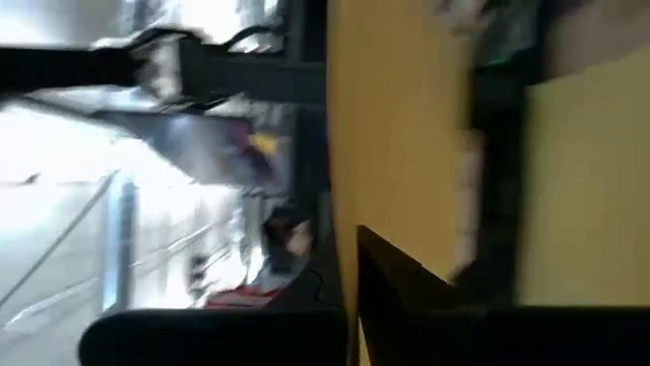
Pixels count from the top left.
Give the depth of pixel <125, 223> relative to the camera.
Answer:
I'd estimate 2.520 meters.
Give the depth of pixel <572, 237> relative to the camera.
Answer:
I'd estimate 0.232 meters.
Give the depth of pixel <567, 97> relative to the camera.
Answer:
I'd estimate 0.227 meters.
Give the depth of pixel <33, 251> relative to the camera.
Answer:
I'd estimate 2.001 meters.
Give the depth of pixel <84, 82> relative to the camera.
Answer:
I'd estimate 0.356 meters.
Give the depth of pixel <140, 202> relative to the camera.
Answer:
I'd estimate 2.704 meters.
